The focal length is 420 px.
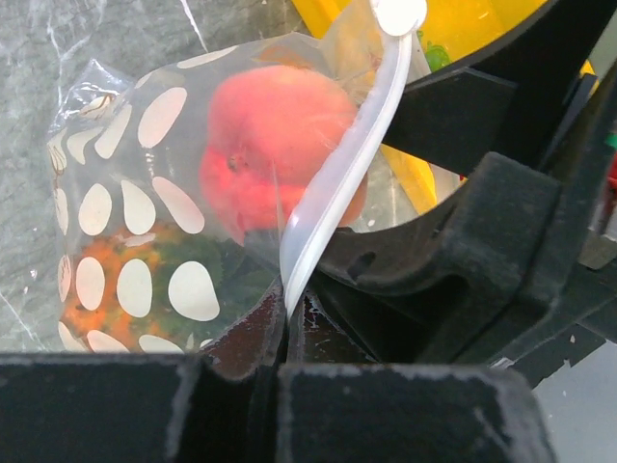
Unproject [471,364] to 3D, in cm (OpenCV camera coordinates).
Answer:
(3.3, 2.6, 8.2)

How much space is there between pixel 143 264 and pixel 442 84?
0.462 feet

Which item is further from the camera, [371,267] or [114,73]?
[114,73]

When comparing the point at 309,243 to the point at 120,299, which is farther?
the point at 120,299

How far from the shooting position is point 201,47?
0.359 m

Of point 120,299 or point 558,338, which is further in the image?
point 558,338

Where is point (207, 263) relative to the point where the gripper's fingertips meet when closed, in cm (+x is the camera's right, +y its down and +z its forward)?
(-3.4, -0.6, 1.2)

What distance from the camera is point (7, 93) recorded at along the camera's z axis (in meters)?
0.311

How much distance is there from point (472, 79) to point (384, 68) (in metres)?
0.033

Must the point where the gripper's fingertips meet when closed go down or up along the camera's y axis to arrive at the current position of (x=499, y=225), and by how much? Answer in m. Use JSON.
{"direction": "up", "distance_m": 0.019}

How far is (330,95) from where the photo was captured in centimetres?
15.4

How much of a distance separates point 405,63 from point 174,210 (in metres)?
0.105

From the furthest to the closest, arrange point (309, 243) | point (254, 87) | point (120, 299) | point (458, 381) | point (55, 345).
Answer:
point (55, 345), point (120, 299), point (254, 87), point (309, 243), point (458, 381)

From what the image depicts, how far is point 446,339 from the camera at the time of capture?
0.272ft

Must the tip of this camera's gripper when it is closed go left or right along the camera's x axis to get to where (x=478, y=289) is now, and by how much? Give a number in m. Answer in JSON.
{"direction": "right", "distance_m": 0.030}

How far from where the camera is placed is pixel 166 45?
1.148ft

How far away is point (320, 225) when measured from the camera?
11.5cm

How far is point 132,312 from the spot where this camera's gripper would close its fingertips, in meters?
0.080

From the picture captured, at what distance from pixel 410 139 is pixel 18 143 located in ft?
0.963

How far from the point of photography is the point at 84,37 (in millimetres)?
330

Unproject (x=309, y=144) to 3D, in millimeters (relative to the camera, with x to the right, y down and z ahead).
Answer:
(1, -30, 143)

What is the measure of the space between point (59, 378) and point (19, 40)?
0.378 meters

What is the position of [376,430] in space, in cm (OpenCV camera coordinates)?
(0.5, 1.5, 3.0)

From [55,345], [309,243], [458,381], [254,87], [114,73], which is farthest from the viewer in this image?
[114,73]

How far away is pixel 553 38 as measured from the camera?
0.126 m

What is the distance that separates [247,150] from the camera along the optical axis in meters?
0.153
